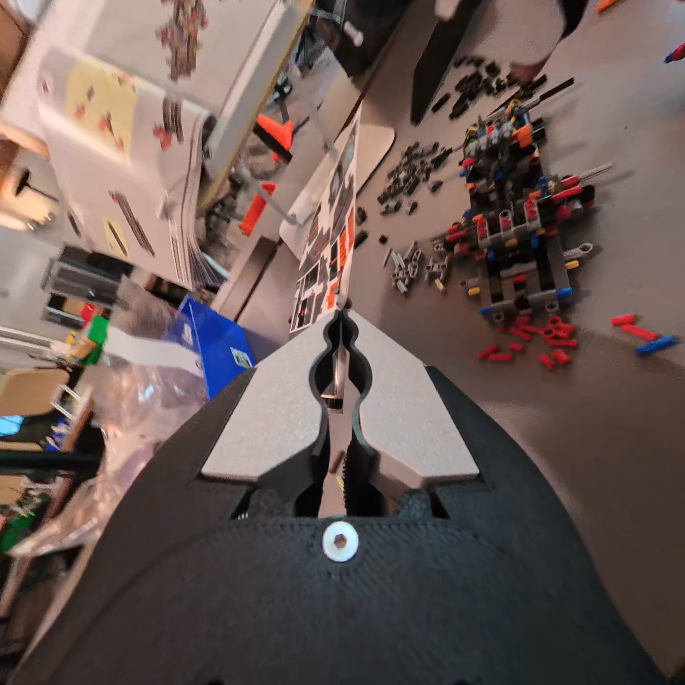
Question: From where this photo was taken, how far away is the spot at pixel 6,75? Tell me briefly.
Answer: Approximately 477 cm.

Question: distance from the spot at pixel 647,398 to the spot at pixel 353,684? Answer in a sentence.
Answer: I get 21 cm.

Question: Kindly provide the distance between the spot at pixel 381,353 and the spot at pixel 6,75. Tell me briefly.
Answer: 854 cm

